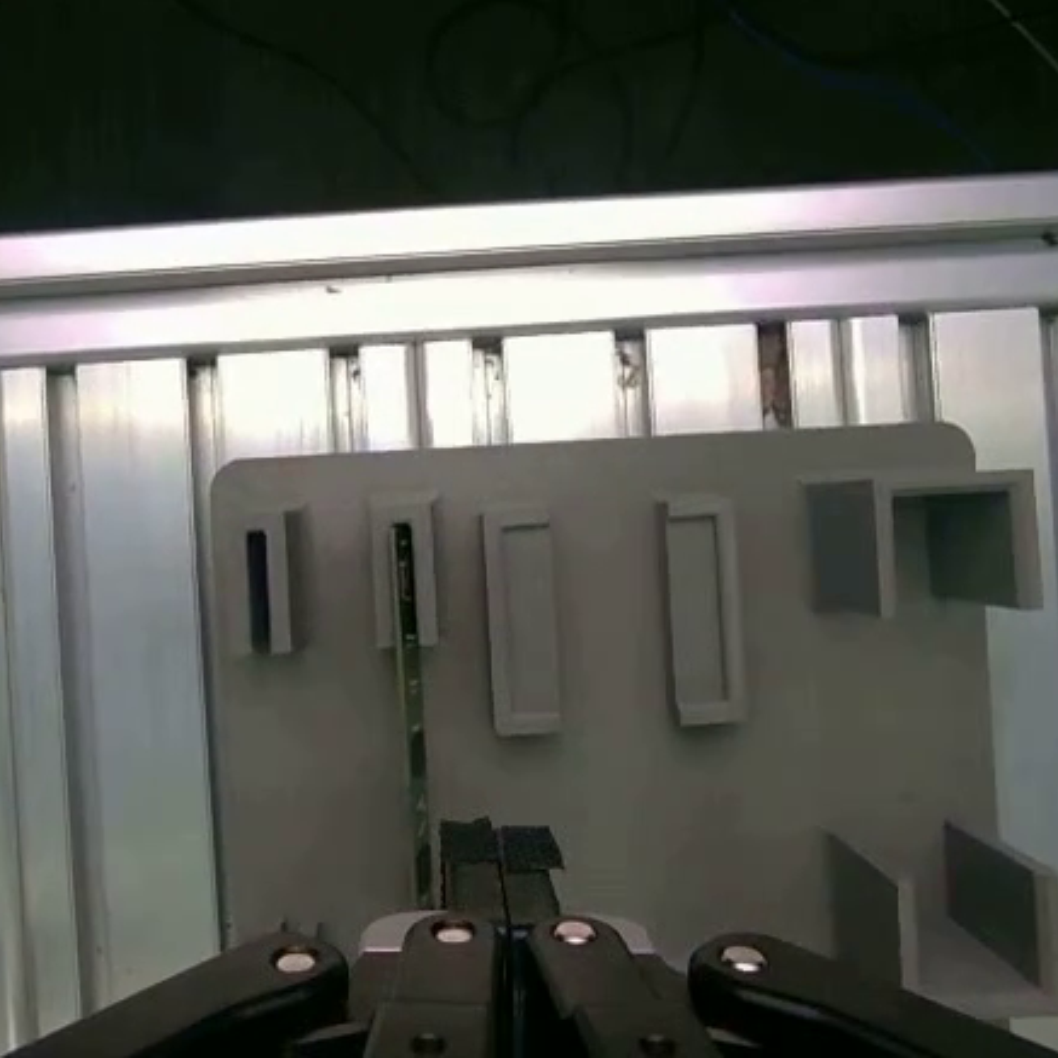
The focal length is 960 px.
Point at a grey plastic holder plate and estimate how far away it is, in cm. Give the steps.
Location: (640, 683)
Edge pixels: (214, 756), (987, 718)
Span in pixels = sqrt((987 - 214)**2 + (756 - 718)**2) = 774 px
Actual span ~ 21.1 cm
Distance = focal length * actual span / span in pixels = 960 * 21.1 / 774 = 26.2 cm
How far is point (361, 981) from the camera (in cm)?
11.0
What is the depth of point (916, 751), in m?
0.26
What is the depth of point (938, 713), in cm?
25.7
